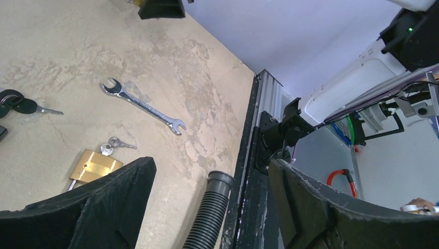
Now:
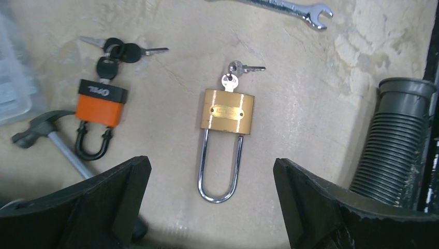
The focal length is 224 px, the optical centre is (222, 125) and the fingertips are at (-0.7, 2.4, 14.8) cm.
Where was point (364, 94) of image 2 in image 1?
[199, 180]
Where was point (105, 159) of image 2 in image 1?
out of view
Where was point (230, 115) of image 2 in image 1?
[100, 172]
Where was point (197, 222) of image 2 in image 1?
out of view
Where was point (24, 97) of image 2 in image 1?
out of view
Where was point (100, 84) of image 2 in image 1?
out of view
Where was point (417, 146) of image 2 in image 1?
[223, 214]
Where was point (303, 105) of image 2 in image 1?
[158, 179]
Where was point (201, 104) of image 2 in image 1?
[76, 160]
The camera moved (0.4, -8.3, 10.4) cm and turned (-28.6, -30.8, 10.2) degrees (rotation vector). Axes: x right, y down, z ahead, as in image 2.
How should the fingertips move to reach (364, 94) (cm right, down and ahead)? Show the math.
In image 1: (199, 180)
Lens distortion: small
Corrected for the turn = (199, 180) rotated by (28.6, 30.8, -10.2) degrees = (329, 55)
Disparity in y = 55 − 94 = -39 px
Pixels from centre = 55 − 125 = -70 px
Depth = (focal length × move down − pixels from centre × move ahead) ÷ disparity = (224 × (-8.3) − (-70) × 10.4) ÷ (-39) = (-1859.2 − (-728)) ÷ (-39) = -1131.2 ÷ (-39) = 29.0 cm
Right of the camera ≈ 18.6 cm
Down from the camera ≈ -4.0 cm
From the fingertips = (right, down, depth) − fingertips = (18.6, -4.0, 29.0) − (-0.7, 2.4, 14.8) = (19.3, -6.4, 14.2) cm
Is that point where the fingertips would close? no
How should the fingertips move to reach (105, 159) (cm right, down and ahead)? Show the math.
In image 1: out of view, so can't triangulate
Depth by eye ≈ 24.8 cm
Right of the camera ≈ -13.1 cm
Down from the camera ≈ 3.8 cm
From the fingertips = (right, down, depth) − fingertips = (-13.1, 3.8, 24.8) − (-0.7, 2.4, 14.8) = (-12.4, 1.4, 10.0) cm
Is that point where the fingertips would close? no
